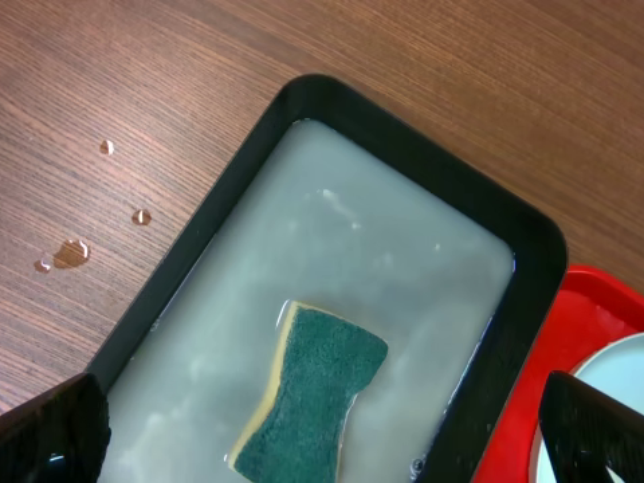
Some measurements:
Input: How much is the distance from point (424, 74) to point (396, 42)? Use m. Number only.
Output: 0.030
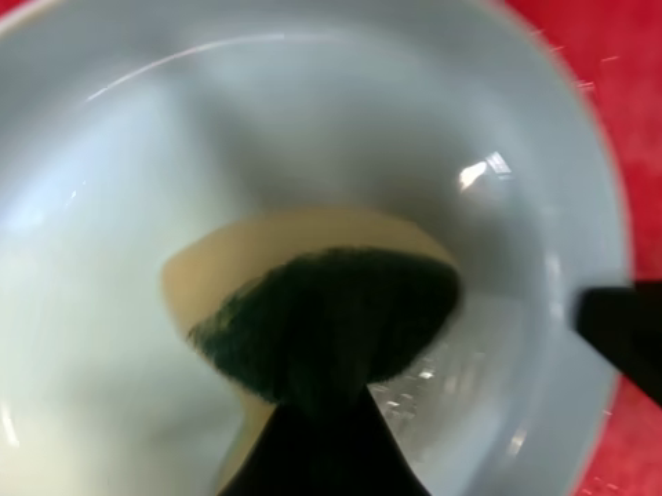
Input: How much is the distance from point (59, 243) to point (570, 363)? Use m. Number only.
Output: 0.137
